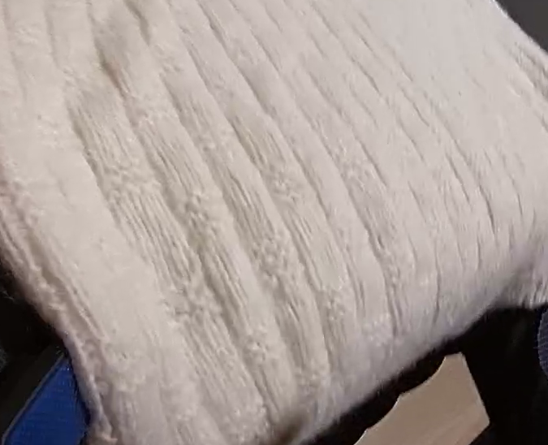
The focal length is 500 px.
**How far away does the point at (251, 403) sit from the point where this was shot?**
Depth: 119 mm.

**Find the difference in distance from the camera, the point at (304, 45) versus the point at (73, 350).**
Estimated 96 mm.

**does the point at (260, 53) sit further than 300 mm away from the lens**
Nope

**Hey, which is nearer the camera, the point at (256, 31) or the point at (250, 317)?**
Going with the point at (250, 317).

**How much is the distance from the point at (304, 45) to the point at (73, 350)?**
I'd say 146 mm.

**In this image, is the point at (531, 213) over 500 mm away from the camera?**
Nope

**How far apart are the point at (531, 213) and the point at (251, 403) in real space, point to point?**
Close to 167 mm.

